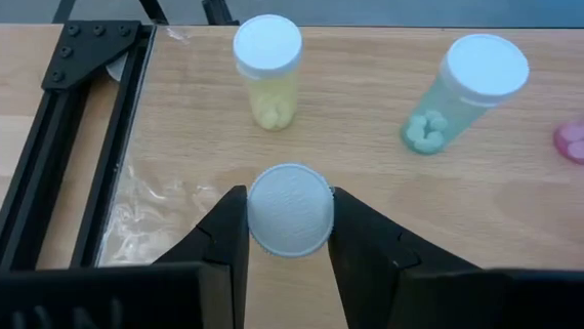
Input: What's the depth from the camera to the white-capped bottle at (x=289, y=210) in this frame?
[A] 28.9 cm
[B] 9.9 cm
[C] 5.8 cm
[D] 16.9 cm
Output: [B] 9.9 cm
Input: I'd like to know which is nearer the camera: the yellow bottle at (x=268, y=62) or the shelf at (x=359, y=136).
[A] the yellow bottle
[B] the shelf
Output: [A] the yellow bottle
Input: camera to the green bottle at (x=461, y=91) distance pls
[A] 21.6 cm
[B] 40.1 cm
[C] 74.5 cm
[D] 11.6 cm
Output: [D] 11.6 cm
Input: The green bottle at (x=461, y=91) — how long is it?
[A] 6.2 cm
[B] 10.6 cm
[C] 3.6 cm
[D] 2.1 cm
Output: [A] 6.2 cm
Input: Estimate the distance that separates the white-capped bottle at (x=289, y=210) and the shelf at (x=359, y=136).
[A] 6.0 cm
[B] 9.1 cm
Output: [B] 9.1 cm
